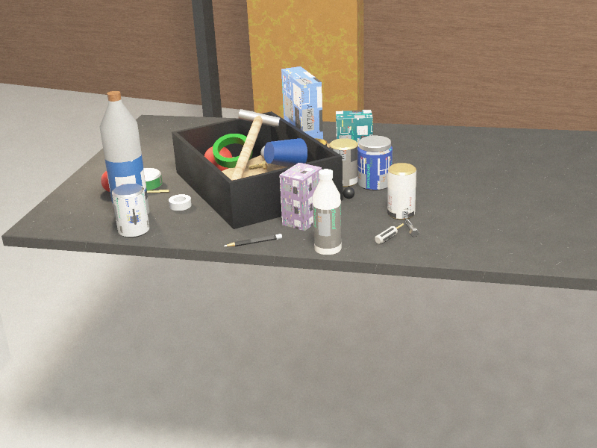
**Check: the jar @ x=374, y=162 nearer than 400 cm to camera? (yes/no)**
yes

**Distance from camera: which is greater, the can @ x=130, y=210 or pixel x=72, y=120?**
pixel x=72, y=120

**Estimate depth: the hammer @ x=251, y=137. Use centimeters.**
206

